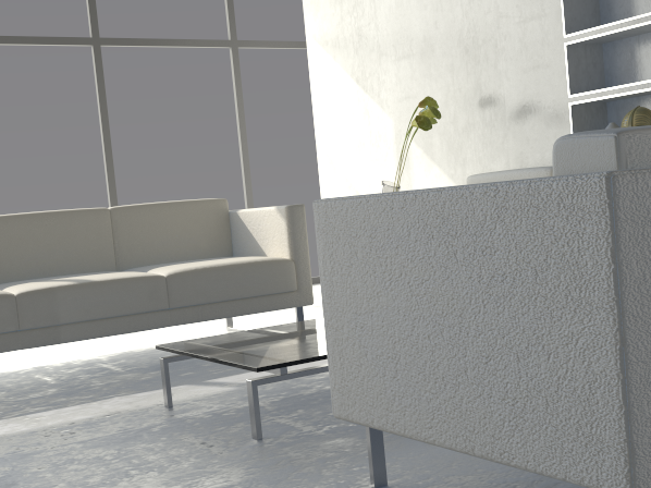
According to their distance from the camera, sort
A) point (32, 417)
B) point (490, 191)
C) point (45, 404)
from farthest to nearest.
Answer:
1. point (45, 404)
2. point (32, 417)
3. point (490, 191)

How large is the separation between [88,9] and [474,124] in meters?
2.95

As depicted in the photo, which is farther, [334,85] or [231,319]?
[334,85]

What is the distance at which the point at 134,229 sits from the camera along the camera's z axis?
14.5 ft

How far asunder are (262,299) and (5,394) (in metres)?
1.07

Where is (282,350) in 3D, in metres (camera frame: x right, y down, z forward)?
(-0.12, 0.30, 2.70)

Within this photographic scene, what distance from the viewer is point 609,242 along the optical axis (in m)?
1.23

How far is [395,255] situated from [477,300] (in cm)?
23

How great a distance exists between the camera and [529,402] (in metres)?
1.40

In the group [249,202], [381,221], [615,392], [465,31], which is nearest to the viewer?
[615,392]

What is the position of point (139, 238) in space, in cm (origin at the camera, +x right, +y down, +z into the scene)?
(-83, -3, 444)

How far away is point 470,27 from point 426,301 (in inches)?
126

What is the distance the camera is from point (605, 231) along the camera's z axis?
124 cm

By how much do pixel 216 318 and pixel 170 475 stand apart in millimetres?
1778

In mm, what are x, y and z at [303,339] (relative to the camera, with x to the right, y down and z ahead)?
(-65, 283, 2874)

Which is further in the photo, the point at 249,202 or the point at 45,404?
the point at 249,202

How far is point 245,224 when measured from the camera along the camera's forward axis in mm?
4523

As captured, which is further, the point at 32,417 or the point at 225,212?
the point at 225,212

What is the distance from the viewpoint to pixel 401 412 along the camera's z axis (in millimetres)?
1708

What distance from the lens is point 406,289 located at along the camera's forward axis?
1.65m

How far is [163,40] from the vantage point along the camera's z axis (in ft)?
21.5

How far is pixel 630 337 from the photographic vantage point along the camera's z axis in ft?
4.06

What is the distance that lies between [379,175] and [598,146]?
404 cm
